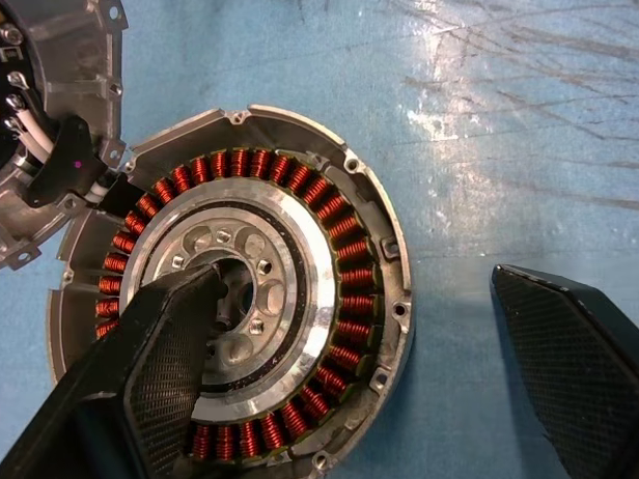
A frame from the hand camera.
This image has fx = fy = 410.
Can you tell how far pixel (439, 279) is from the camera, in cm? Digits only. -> 11.3
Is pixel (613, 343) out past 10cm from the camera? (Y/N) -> N
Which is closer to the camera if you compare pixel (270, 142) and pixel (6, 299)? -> pixel (270, 142)
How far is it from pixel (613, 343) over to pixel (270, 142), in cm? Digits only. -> 8.9
